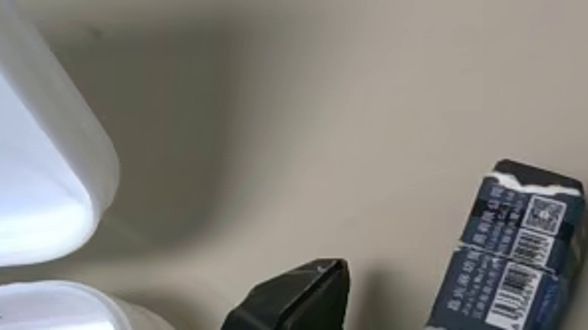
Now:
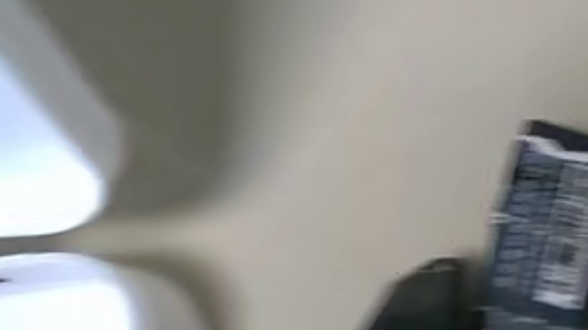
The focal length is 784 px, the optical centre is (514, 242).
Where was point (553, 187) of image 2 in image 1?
[512, 218]
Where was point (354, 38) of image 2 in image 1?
[336, 90]
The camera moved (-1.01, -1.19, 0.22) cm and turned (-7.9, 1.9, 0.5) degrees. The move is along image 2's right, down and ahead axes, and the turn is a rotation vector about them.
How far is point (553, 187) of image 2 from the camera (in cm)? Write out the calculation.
Same point in image 1: (512, 218)
Lens distortion: small
Without the rotation = (512, 218) rotated by (7.9, -1.9, -0.5) degrees = (485, 109)
Parallax in y = 109 - 187 = -78 px
Pixels from centre = 109 - 242 = -133 px
Depth = (focal length * move down - pixels from centre * move ahead) / parallax = (784 * (-1.19) - (-133) * 0.22) / (-78) = (-932.96 - (-29.26)) / (-78) = -903.7 / (-78) = 11.6 cm
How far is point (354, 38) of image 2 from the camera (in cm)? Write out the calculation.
Same point in image 1: (336, 90)
Lens distortion: small
Without the rotation = (336, 90) rotated by (7.9, -1.9, -0.5) degrees = (299, -26)
Parallax in y = -26 - 38 = -64 px
Pixels from centre = -26 - 242 = -268 px
Depth = (focal length * move down - pixels from centre * move ahead) / parallax = (784 * (-1.19) - (-268) * 0.22) / (-64) = (-932.96 - (-58.96)) / (-64) = -874 / (-64) = 13.7 cm
